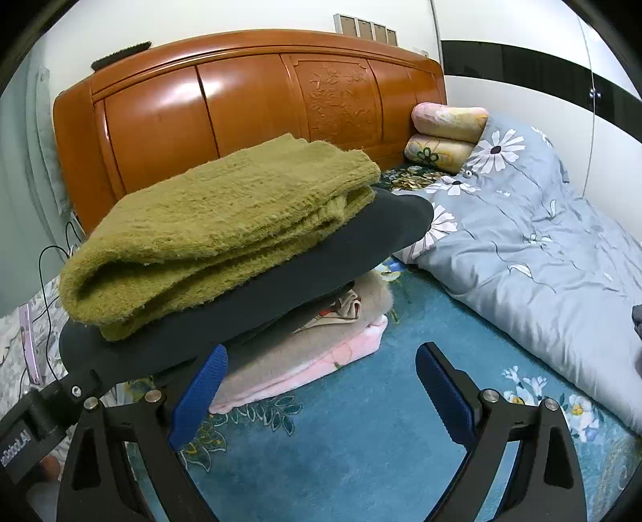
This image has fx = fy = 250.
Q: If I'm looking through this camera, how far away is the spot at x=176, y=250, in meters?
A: 0.131m
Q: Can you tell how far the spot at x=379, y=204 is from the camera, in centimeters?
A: 22.2cm
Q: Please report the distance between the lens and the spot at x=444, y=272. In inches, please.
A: 15.7in
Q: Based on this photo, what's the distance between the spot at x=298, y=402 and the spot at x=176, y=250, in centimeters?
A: 25.5cm
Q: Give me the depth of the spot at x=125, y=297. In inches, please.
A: 4.7in
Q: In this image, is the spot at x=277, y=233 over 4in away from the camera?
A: yep
